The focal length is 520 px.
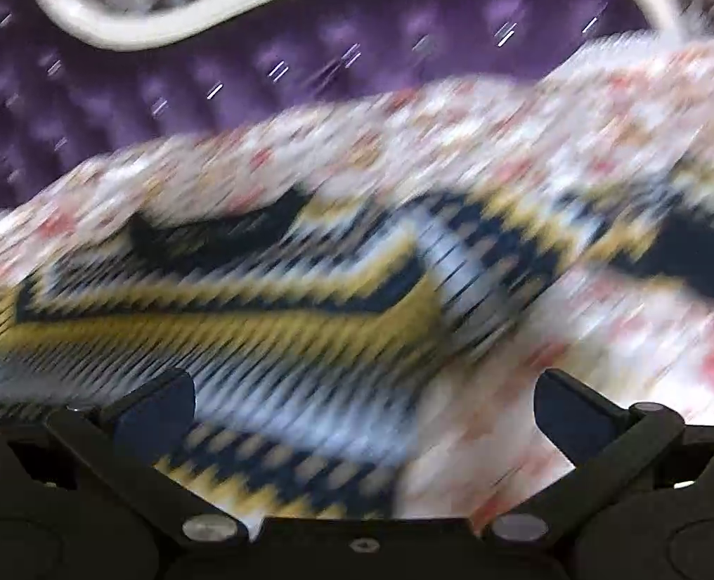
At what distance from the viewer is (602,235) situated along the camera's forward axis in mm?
274

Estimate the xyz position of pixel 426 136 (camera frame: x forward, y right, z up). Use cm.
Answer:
(42.4, 5.8, 12.8)

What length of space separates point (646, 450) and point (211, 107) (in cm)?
66.8

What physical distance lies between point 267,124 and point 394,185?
0.753ft

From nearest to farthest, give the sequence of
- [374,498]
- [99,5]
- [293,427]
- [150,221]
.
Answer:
[374,498]
[293,427]
[150,221]
[99,5]

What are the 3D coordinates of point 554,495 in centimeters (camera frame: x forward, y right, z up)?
(6.4, 2.6, -2.8)

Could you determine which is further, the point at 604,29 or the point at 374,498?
the point at 604,29

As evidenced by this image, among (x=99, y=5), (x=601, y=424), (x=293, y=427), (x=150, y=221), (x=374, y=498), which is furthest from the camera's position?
(x=99, y=5)

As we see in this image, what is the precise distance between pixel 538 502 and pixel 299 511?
15.8 cm

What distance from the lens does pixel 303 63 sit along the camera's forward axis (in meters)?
0.575

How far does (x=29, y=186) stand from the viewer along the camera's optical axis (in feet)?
2.347

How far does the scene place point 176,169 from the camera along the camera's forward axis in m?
0.512

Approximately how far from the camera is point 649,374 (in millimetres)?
203

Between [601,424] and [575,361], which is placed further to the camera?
[575,361]

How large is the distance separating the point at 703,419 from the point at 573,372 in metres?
0.064

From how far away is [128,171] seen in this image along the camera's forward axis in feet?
1.799

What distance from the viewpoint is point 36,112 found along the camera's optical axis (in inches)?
25.94

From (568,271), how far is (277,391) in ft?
0.527

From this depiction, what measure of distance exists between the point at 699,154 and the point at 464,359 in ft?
0.794

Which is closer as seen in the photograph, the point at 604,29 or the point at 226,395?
the point at 226,395

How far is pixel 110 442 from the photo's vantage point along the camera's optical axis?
0.077m

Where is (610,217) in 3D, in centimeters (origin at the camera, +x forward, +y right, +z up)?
(28.2, 14.9, 4.1)

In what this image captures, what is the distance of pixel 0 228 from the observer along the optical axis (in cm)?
54.6
